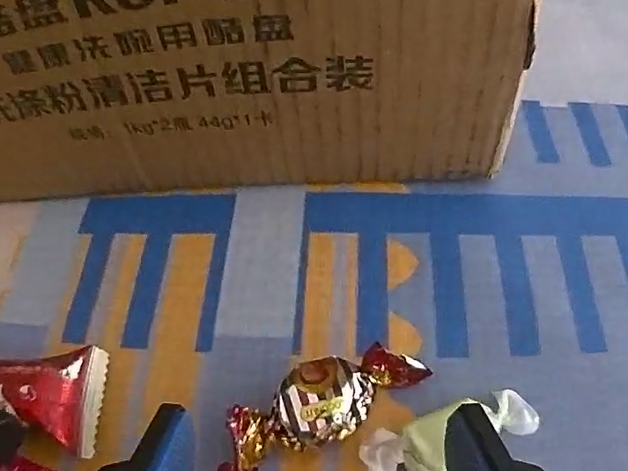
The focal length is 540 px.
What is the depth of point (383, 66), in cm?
14.5
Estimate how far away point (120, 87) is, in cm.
15.3
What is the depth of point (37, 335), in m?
0.172
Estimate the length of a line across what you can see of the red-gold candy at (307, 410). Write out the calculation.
Actual size ≈ 5.9 cm
Opposite edges: (219, 467), (394, 354)
Size in pixels = sqrt((394 - 219)^2 + (467 - 354)^2) = 208 px
